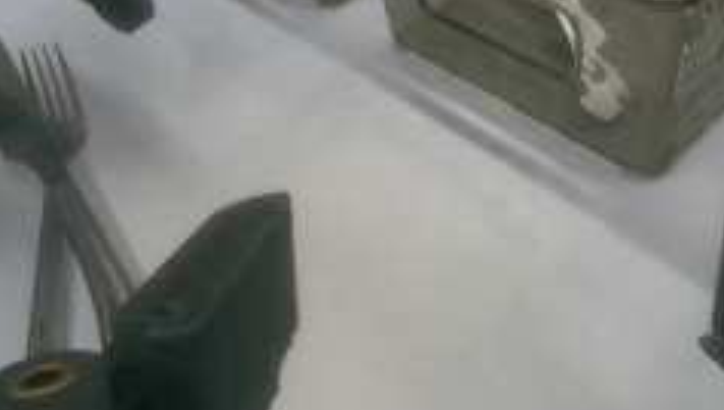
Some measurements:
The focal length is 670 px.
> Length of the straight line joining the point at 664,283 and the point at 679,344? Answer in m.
0.022 m.
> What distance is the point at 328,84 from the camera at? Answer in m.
0.312 m.
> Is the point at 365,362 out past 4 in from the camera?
Yes.
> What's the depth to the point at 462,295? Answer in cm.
22.3 cm.
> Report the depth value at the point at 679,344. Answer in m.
0.193 m.
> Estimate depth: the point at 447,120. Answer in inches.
11.0 in.
